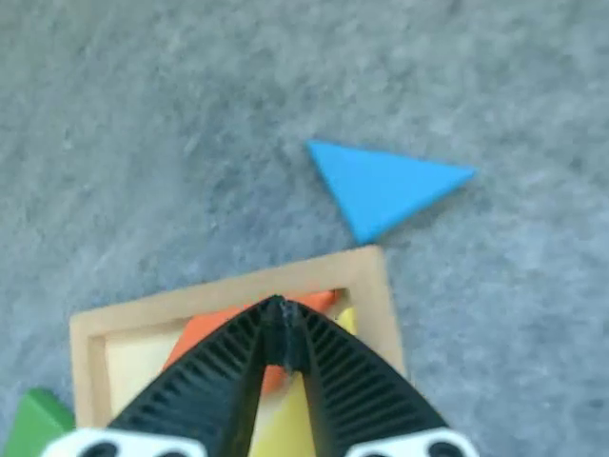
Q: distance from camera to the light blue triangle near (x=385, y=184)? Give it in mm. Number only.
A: 130
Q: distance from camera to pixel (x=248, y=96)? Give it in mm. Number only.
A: 160
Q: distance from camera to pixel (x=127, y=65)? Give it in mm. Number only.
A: 192
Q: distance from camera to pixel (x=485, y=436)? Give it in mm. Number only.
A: 116
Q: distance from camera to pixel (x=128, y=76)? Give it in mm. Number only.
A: 191
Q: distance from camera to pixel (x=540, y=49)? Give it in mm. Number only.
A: 117
